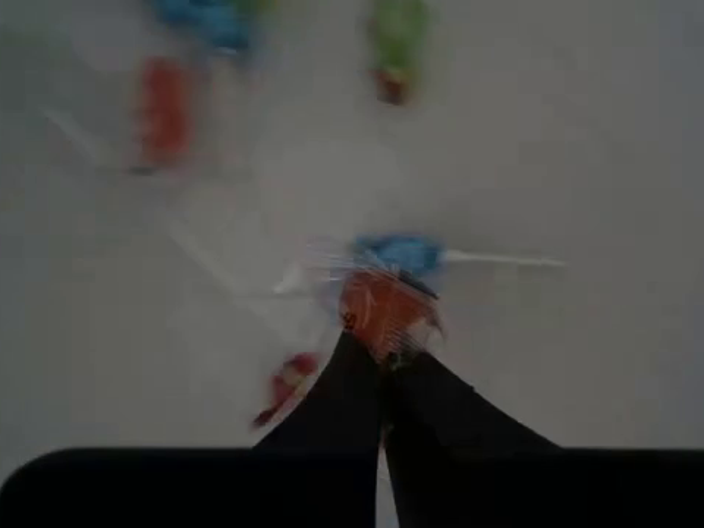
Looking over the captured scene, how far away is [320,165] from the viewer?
0.717 ft

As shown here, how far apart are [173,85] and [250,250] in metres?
0.085

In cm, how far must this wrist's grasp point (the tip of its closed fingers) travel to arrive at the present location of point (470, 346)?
11.2

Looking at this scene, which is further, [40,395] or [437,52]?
[40,395]

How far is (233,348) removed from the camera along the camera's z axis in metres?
0.231

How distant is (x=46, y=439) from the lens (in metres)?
0.255

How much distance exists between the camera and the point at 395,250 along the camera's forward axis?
0.201 m

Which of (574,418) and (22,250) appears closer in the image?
(574,418)

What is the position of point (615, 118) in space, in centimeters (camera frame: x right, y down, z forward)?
(10.6, -5.9, 19.5)

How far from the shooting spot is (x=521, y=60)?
0.201 meters

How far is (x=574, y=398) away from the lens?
0.204 metres

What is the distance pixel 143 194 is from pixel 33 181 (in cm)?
6.7

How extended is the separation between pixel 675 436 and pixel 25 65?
0.355 meters

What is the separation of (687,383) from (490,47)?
0.159 m

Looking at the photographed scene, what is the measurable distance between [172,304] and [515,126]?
0.180 meters

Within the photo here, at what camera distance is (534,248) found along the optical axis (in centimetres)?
20.4

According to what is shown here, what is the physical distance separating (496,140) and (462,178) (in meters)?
0.021

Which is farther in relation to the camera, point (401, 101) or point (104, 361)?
point (104, 361)

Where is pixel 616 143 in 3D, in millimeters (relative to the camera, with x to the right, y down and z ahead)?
(107, -49, 196)

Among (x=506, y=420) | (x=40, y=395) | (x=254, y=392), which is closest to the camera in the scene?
(x=506, y=420)

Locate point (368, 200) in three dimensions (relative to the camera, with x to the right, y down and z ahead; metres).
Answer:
(0.007, -0.029, 0.216)

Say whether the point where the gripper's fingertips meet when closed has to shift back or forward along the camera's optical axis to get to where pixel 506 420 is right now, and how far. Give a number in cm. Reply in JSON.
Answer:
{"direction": "back", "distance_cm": 4.4}

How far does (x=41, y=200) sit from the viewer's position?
0.811ft

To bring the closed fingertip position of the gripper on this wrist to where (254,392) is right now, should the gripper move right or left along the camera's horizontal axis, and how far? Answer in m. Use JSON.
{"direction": "left", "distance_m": 0.054}

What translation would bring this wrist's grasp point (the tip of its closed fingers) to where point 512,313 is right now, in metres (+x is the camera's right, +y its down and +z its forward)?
(0.062, 0.002, 0.097)

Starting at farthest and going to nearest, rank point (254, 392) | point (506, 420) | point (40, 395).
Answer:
point (40, 395)
point (254, 392)
point (506, 420)

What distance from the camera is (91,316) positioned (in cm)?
24.5
